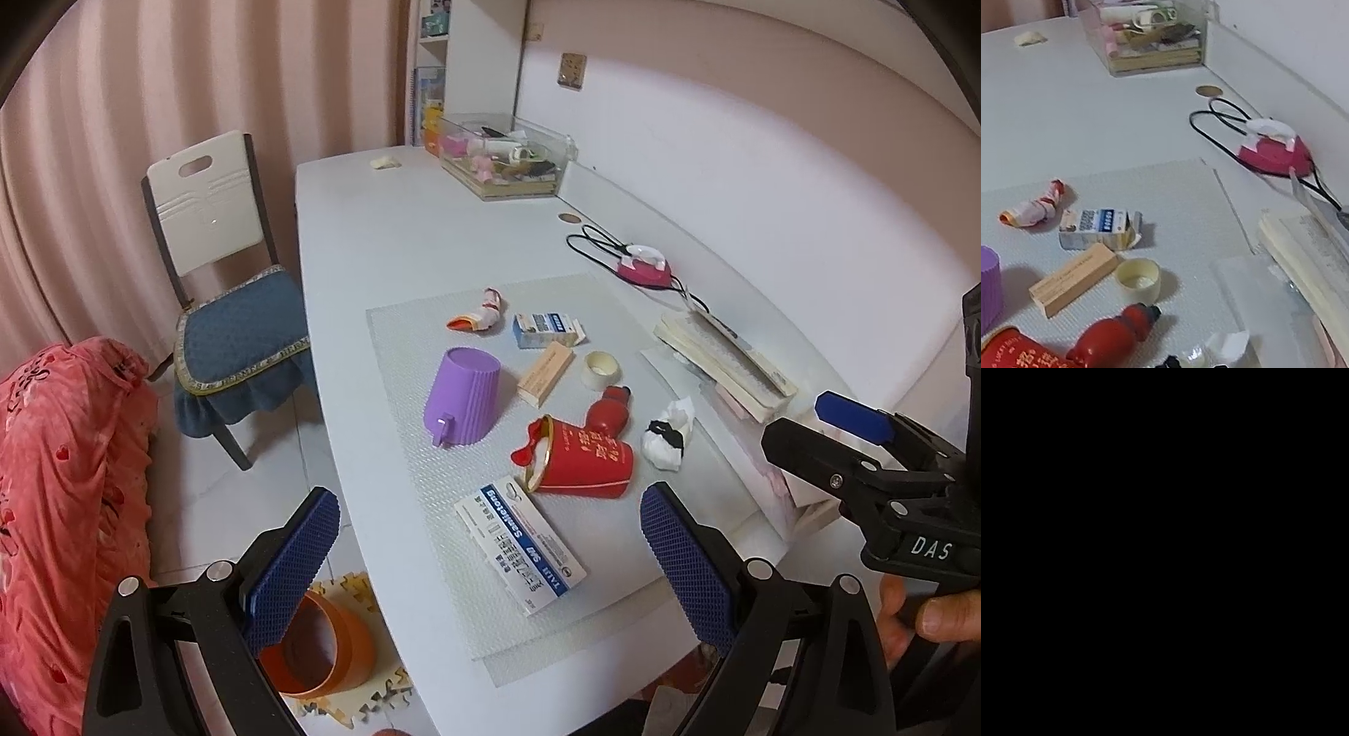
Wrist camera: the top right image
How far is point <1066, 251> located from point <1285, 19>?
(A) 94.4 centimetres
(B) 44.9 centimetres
B
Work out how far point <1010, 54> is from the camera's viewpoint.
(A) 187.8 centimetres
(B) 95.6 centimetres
B
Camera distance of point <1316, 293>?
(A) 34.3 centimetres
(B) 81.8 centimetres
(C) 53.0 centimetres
A
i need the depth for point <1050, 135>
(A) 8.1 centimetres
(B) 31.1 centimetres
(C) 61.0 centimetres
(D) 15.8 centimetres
C
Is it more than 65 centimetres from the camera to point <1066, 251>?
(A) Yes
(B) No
B
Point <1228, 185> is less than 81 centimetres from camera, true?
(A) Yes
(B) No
A
